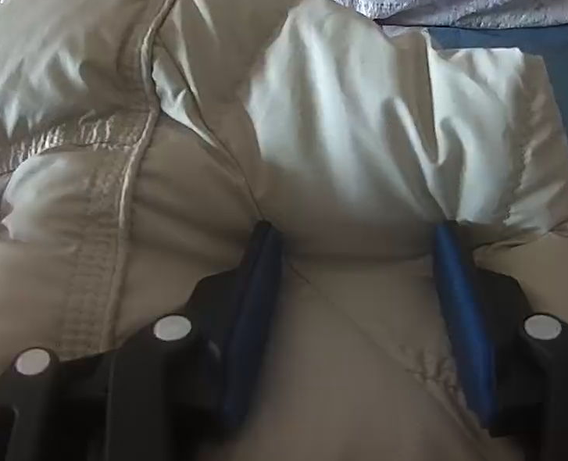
**Question:** Which lies at the greater depth: point (334, 76) or point (459, 46)? Answer in a sentence.
**Answer:** As for point (334, 76) and point (459, 46), the farther away is point (459, 46).

**Question:** Work out how far point (233, 60) is from the camera's viewpoint. Use centimetres. Answer in a sentence.
**Answer:** From the look of it, point (233, 60) is 12.9 cm from the camera.

**Question:** Looking at this photo, what's the depth of point (76, 284) (centimetres)? Tell me briefly.
**Answer:** Along the camera's viewing axis, point (76, 284) is 10.7 cm out.

